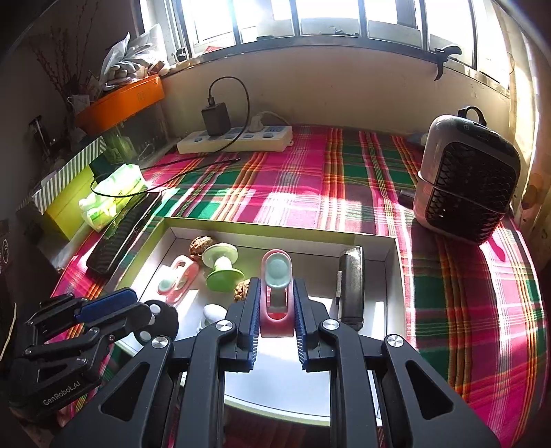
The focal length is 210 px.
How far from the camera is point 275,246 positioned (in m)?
0.21

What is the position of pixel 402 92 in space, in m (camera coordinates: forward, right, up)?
(0.316, 0.274, 0.295)

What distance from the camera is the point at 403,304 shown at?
0.404 feet

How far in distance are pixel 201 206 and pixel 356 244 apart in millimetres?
208

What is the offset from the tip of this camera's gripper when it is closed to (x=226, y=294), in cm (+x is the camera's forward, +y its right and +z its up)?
(5.6, -4.4, -2.1)

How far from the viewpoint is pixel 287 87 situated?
1.300 ft

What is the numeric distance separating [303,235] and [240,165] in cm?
21.0

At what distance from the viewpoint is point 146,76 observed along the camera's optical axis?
0.34m

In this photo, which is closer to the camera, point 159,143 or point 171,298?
point 171,298

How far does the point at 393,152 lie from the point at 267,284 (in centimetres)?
36.5

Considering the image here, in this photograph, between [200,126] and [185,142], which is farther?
[200,126]

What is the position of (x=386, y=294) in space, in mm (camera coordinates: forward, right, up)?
(162, 99, -56)

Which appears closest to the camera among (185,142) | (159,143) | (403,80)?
(403,80)

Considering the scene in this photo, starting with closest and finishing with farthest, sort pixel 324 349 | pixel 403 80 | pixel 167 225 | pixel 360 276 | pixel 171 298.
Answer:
pixel 324 349 → pixel 360 276 → pixel 171 298 → pixel 167 225 → pixel 403 80

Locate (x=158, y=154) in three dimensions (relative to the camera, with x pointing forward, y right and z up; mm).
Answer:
(472, -303, 200)

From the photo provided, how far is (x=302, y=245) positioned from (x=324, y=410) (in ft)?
0.48

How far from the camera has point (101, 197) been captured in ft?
0.93

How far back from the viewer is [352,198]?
0.842 ft

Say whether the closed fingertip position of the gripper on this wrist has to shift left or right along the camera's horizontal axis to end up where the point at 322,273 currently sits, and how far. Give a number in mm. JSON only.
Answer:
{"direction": "right", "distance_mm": 44}

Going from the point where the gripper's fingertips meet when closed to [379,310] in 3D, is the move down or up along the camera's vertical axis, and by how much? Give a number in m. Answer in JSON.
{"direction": "down", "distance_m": 0.030}

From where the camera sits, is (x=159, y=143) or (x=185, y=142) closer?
(x=185, y=142)

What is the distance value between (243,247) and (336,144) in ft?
0.92

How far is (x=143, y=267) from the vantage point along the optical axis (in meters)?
0.19

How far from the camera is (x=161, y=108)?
0.46m

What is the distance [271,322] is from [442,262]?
0.640ft

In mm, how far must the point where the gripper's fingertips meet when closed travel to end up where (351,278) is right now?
62

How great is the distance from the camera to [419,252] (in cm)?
18.7
